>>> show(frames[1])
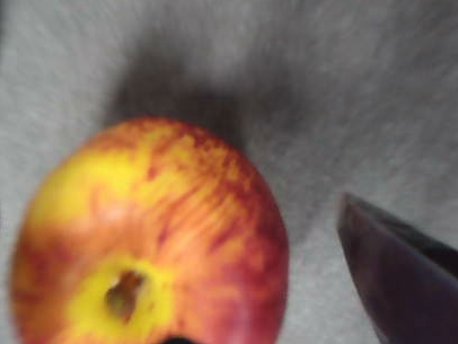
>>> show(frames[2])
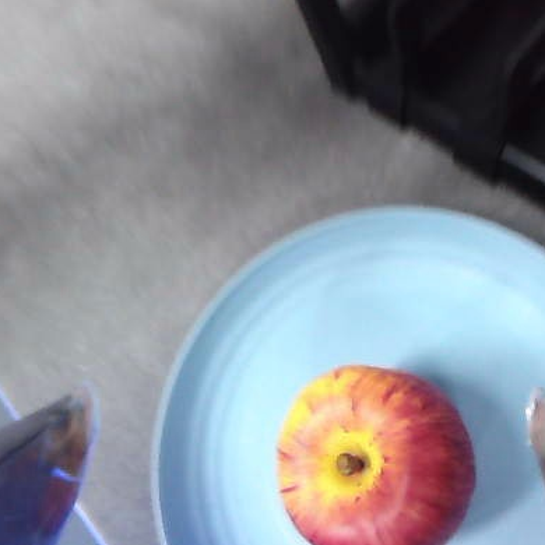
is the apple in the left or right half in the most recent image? Right
